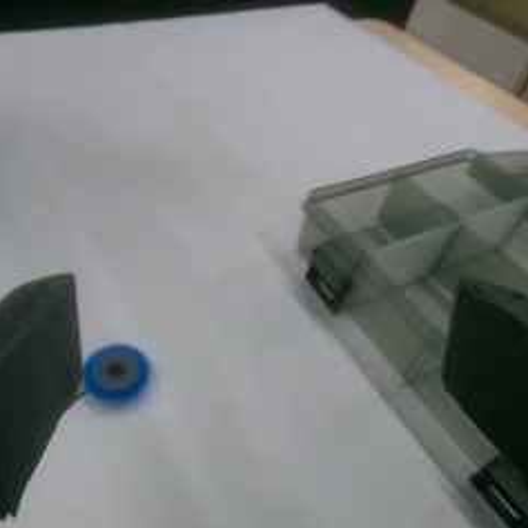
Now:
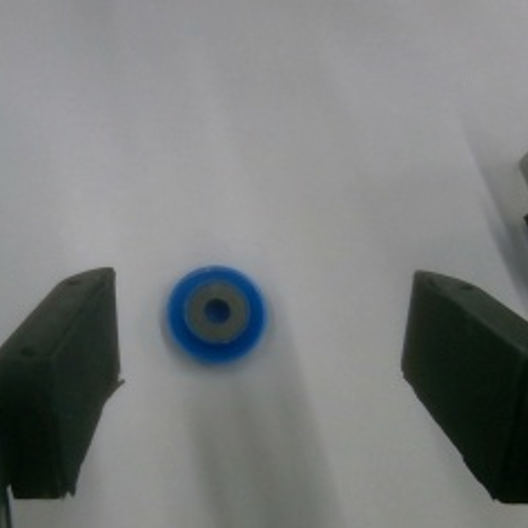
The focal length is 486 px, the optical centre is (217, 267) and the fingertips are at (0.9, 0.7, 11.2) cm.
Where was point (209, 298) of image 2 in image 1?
[109, 362]
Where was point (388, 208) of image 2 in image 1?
[221, 290]
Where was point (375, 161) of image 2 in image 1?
[206, 264]
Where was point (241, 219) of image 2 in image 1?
[124, 313]
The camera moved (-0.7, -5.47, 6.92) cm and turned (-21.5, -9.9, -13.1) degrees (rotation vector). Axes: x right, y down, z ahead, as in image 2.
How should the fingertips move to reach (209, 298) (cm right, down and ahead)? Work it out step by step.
In image 1: (109, 362)
Lens distortion: small
Without the rotation = (109, 362) rotated by (21.5, 9.9, 13.1) degrees = (197, 161)
Shift in y = 161 - 298 = -137 px
Pixels from centre = 161 - 267 = -106 px
Depth = (focal length × move down - pixels from centre × move ahead) / shift = (486 × (-5.47) - (-106) × 6.92) / (-137) = (-2658.42 - (-733.52)) / (-137) = -1924.9 / (-137) = 14.1 cm
Right of the camera = (x - centre x) × depth / focal length = (209 - 217) × 14.1 / 486 = -0.2 cm
Down from the camera = (y - centre y) × depth / focal length = (298 - 267) × 14.1 / 486 = 0.9 cm
From the fingertips = (right, down, depth) - fingertips = (-0.2, 0.9, 14.1) - (0.9, 0.7, 11.2) = (-1.1, 0.2, 2.9) cm
Between the fingers? no
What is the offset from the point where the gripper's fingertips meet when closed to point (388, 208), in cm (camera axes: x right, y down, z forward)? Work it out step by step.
In image 1: (221, 290)
Lens distortion: small
Without the rotation = (221, 290) rotated by (21.5, 9.9, 13.1) degrees = (325, 112)
Shift in y = 112 - 208 = -96 px
Pixels from centre = 112 - 267 = -155 px
Depth = (focal length × move down - pixels from centre × move ahead) / shift = (486 × (-5.47) - (-155) × 6.92) / (-96) = (-2658.42 - (-1072.6)) / (-96) = -1585.82 / (-96) = 16.5 cm
Right of the camera = (x - centre x) × depth / focal length = (388 - 217) × 16.5 / 486 = 5.8 cm
Down from the camera = (y - centre y) × depth / focal length = (208 - 267) × 16.5 / 486 = -2.0 cm
From the fingertips = (right, down, depth) - fingertips = (5.8, -2.0, 16.5) - (0.9, 0.7, 11.2) = (4.9, -2.7, 5.3) cm
Between the fingers? no
